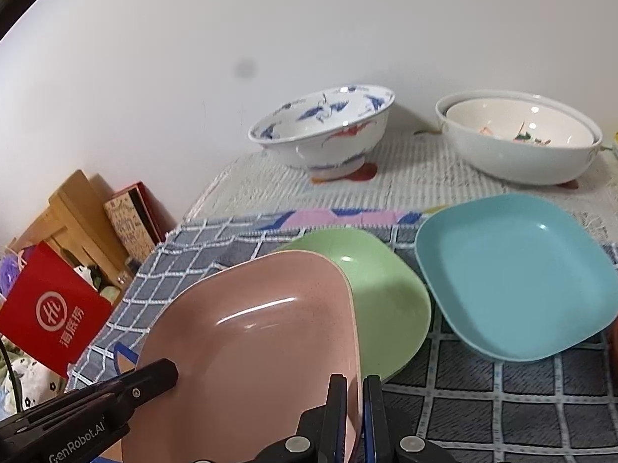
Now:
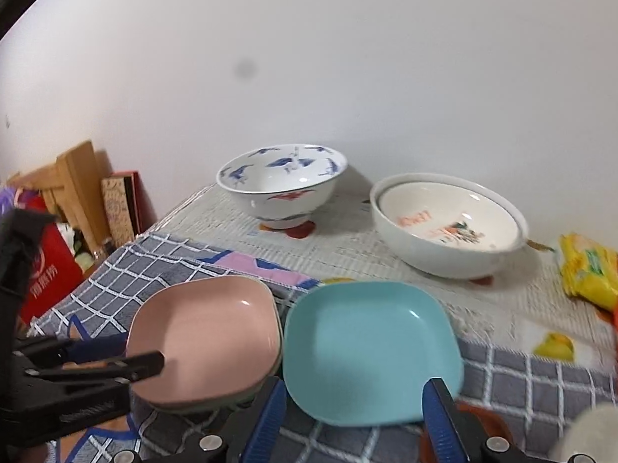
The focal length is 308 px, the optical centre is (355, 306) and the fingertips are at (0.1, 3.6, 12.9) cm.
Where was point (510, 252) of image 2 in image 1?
[599, 148]
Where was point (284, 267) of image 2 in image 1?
[369, 209]
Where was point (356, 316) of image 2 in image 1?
[479, 239]
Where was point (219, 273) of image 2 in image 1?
[292, 235]
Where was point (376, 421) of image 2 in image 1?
[555, 348]
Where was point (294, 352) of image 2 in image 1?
[437, 292]
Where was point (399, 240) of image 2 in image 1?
[486, 151]
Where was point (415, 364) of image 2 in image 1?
[560, 277]
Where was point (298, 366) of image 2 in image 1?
[447, 307]
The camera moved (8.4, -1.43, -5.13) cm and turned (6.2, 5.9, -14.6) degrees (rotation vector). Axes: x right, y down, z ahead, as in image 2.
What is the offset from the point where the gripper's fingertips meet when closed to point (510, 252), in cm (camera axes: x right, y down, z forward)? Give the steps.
Match in image 1: (599, 148)
Lens distortion: too large to triangulate
Depth by eye ≈ 28.9 cm
Right of the camera ≈ 16.2 cm
Down from the camera ≈ -5.6 cm
From the fingertips = (right, down, depth) - fingertips = (16.2, -5.6, 28.9) - (0.1, 3.6, 12.9) = (16.1, -9.2, 16.0) cm
Between the fingers? no
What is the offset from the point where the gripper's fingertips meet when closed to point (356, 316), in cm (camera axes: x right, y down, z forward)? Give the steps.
Match in image 1: (479, 239)
Lens distortion: too large to triangulate
Depth by eye ≈ 29.8 cm
Right of the camera = (x - centre x) · depth / focal length = (356 - 355) · 29.8 / 308 = 0.1 cm
Down from the camera = (y - centre y) · depth / focal length = (316 - 306) · 29.8 / 308 = 1.0 cm
From the fingertips = (right, down, depth) - fingertips = (0.1, 1.0, 29.8) - (0.1, 3.6, 12.9) = (0.0, -2.6, 16.9) cm
Between the fingers? no
